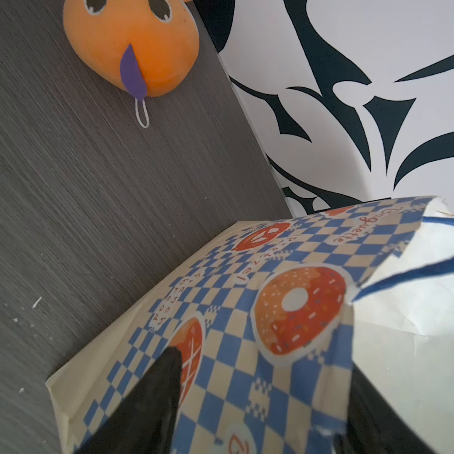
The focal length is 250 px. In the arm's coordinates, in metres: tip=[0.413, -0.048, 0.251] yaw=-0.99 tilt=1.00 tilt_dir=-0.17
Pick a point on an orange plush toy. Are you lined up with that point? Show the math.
Orange plush toy: pixel (134, 40)
Going straight down, the gripper lands at: (248, 361)
Gap right in the image ≈ -0.002 m
Gap up in the image ≈ 0.224 m
Image right, in the arm's axes = (cos(yaw), sin(yaw)) = (cos(-0.99), sin(-0.99)) = (0.549, -0.836)
Image up, in the arm's axes = (-sin(yaw), cos(yaw)) = (0.836, 0.549)
Move = gap right × image right + gap up × image up = -0.002 × (0.549, -0.836) + 0.224 × (0.836, 0.549) = (0.186, 0.125) m
Target = tip + move = (0.413, -0.048) + (0.186, 0.125) = (0.599, 0.077) m
Length of the move = √(0.186² + 0.125²) = 0.224 m
Lined up (within 0.02 m)? 0.224 ≥ 0.02, so no
